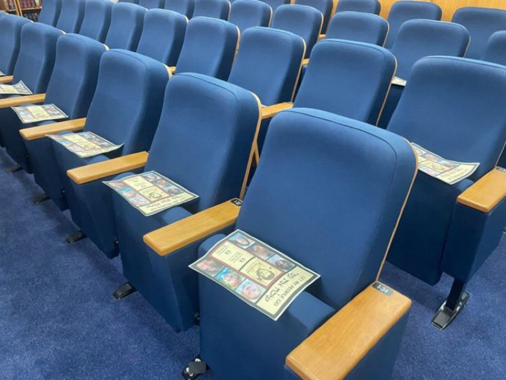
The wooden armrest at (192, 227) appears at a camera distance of 1.85 meters.
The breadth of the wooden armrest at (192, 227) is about 0.09 meters.
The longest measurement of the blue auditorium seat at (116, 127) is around 0.86 meters.
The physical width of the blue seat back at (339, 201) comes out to 0.51 meters.
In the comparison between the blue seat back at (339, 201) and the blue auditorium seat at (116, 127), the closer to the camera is the blue seat back.
